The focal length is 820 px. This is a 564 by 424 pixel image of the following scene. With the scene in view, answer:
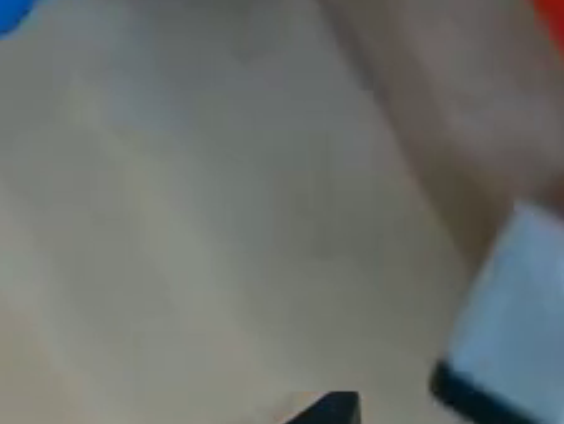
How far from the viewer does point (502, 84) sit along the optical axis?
0.140m

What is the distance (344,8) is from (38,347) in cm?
9.6

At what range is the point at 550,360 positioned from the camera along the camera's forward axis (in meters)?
0.119

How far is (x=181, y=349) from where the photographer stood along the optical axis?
172 mm

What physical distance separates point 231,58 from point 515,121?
0.176 ft

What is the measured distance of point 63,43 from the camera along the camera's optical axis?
0.559 feet

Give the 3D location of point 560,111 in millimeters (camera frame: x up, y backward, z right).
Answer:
(18, -137, 48)

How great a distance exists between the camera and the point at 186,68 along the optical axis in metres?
0.162

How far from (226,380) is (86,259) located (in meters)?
0.037

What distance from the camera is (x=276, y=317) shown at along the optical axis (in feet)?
0.535

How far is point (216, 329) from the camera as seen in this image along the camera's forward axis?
168 millimetres

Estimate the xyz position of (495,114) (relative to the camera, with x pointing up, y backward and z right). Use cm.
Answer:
(1.7, -14.1, 3.7)

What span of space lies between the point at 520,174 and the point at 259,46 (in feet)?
0.174

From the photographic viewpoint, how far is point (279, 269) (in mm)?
161

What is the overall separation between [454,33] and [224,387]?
83 mm

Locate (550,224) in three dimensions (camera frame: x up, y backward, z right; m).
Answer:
(-0.002, -0.122, 0.041)

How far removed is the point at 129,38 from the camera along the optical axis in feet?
0.543
